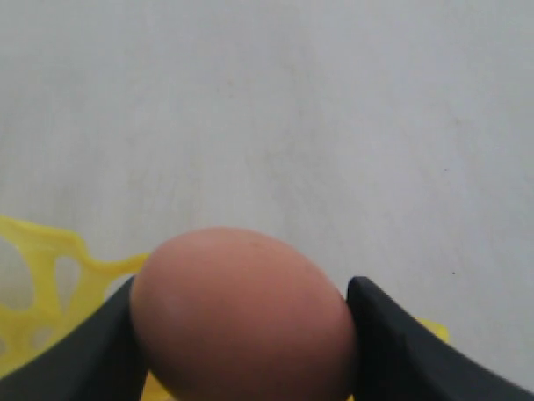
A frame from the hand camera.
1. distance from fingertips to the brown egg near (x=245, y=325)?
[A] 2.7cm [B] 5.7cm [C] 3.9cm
[A] 2.7cm
